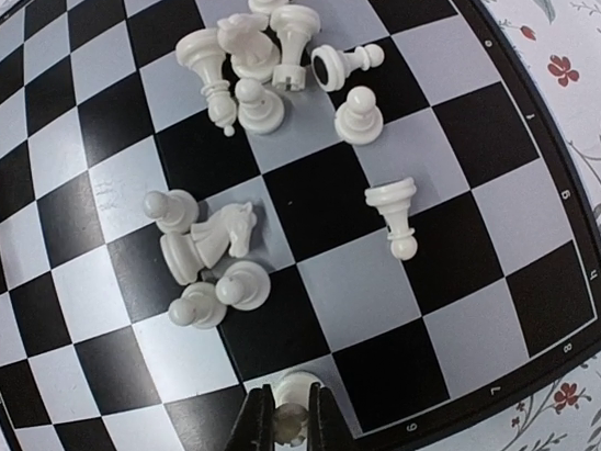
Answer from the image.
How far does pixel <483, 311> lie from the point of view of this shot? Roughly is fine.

Approximately 11 cm

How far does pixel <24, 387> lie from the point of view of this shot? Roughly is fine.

Approximately 13 cm

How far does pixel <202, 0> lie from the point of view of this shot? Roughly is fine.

Approximately 13 cm

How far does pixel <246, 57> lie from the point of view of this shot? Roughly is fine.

Approximately 11 cm

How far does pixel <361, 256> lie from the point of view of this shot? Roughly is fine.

Approximately 12 cm

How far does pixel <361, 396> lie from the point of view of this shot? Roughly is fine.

Approximately 11 cm

